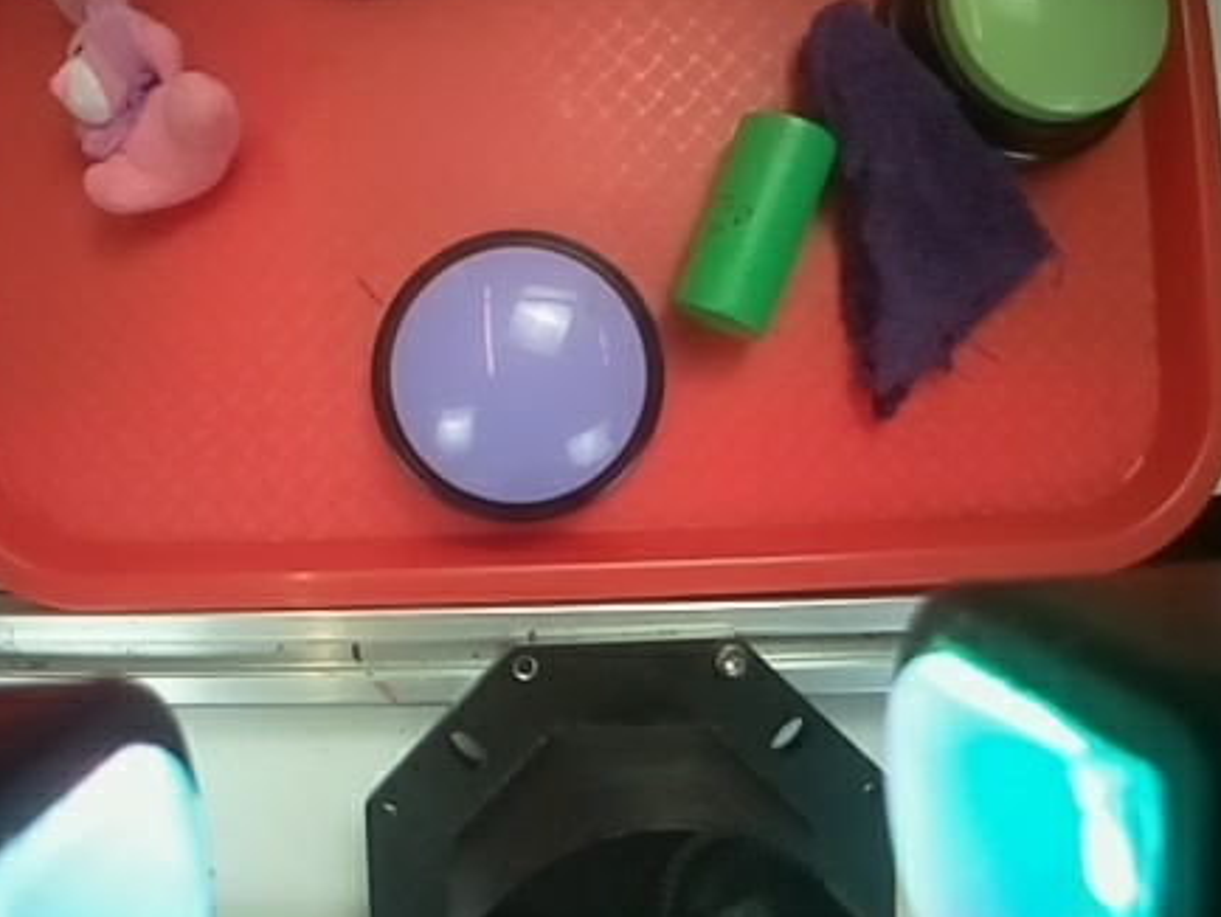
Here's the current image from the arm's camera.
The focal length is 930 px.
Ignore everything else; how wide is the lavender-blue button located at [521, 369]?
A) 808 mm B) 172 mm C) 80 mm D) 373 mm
C) 80 mm

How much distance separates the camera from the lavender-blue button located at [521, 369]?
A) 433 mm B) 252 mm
B) 252 mm

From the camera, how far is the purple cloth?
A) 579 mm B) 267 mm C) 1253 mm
B) 267 mm

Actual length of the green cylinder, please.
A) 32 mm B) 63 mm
B) 63 mm

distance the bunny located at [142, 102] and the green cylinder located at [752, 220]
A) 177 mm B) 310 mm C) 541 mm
A) 177 mm

